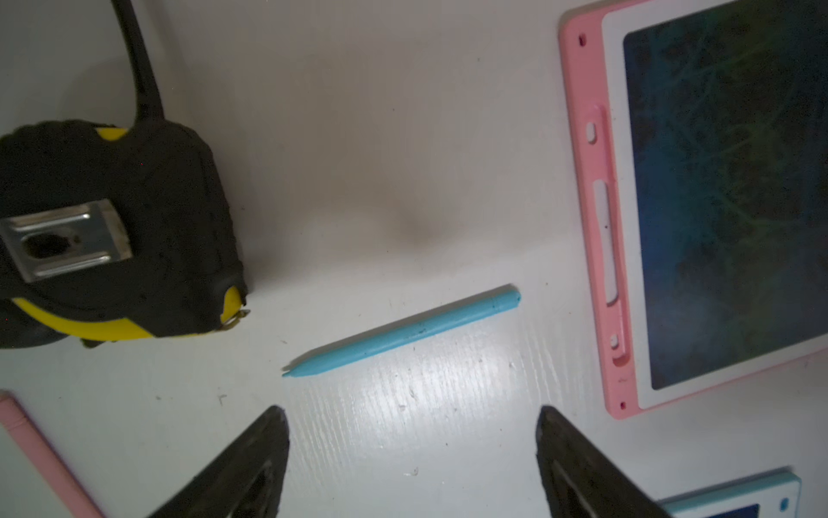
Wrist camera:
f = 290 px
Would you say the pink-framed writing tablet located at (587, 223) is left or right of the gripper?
right
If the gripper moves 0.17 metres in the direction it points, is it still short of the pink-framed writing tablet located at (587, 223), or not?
no
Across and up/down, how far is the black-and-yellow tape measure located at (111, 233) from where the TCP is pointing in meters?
left 0.098 metres, then up 0.052 metres
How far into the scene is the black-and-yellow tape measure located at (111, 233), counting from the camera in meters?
0.093 metres
